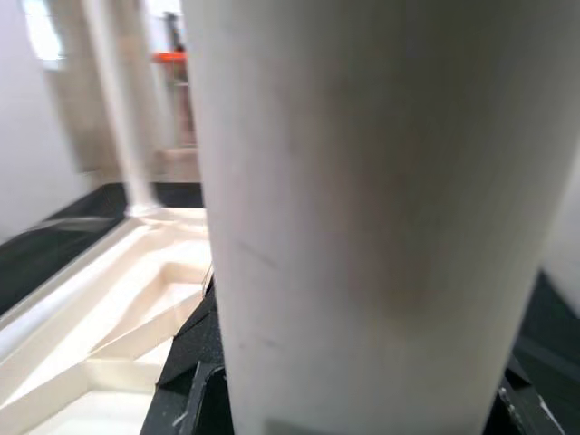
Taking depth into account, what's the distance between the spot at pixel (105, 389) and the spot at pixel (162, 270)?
166 mm
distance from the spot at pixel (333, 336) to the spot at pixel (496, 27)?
42 mm
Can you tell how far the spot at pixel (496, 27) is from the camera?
37 mm
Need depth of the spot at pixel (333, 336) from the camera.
52 mm
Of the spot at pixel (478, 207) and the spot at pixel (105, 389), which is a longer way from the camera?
the spot at pixel (105, 389)
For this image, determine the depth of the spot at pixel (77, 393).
313 mm
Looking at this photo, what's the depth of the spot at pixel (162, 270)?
464 mm
